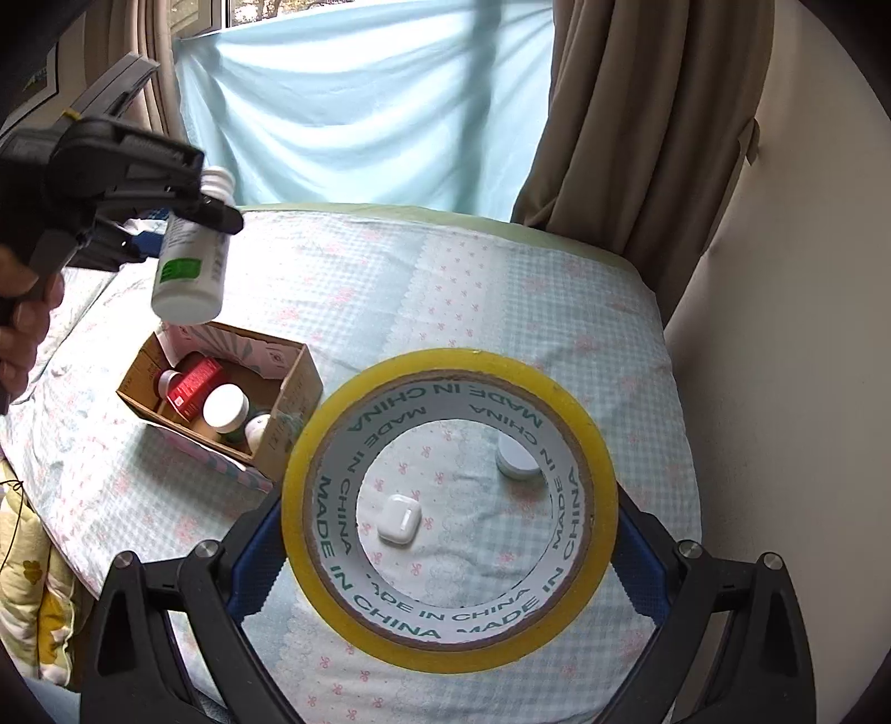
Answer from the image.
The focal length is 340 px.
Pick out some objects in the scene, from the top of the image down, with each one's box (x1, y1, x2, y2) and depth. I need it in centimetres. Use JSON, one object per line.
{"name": "cardboard box", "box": [117, 322, 322, 491], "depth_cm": 46.5}
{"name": "white round container", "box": [156, 369, 182, 400], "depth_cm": 40.6}
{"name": "white round container", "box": [203, 384, 249, 435], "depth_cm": 38.9}
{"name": "white round container", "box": [245, 413, 270, 454], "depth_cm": 38.1}
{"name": "white round container", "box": [496, 432, 541, 481], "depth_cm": 39.3}

